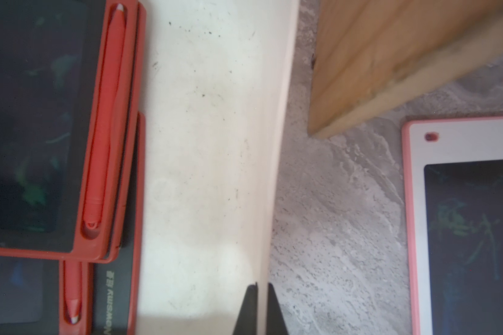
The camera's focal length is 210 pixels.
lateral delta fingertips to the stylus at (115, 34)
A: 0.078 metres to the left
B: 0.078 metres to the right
A
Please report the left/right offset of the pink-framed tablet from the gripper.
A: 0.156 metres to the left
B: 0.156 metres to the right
B
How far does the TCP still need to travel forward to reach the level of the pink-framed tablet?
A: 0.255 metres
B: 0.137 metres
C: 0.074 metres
C
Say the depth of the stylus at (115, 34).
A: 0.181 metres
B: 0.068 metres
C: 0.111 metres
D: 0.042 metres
C
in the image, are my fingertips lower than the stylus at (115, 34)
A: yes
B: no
A
